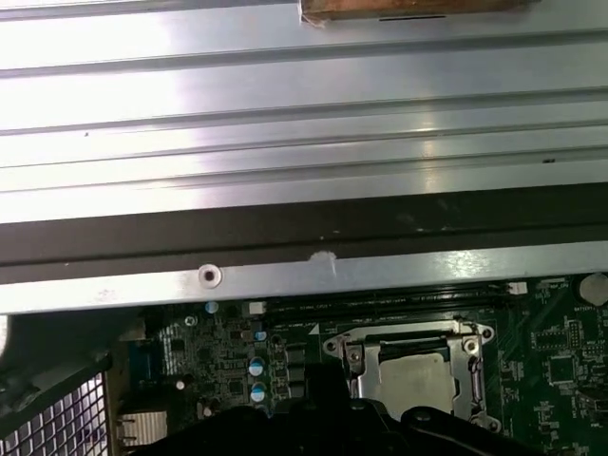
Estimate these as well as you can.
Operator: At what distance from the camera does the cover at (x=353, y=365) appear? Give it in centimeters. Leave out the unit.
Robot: 21.9
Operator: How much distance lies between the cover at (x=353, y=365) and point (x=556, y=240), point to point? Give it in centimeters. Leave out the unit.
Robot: 16.3
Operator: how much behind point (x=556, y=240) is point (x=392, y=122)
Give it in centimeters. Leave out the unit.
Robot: 18.0
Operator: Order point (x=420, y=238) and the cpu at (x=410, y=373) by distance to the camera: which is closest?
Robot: point (x=420, y=238)
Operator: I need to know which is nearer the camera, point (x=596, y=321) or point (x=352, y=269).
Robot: point (x=352, y=269)
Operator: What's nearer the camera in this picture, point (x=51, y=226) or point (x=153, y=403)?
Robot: point (x=51, y=226)
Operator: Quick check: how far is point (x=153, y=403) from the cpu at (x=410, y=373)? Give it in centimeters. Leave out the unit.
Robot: 14.4
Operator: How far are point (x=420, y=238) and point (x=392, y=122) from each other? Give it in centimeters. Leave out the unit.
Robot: 19.9
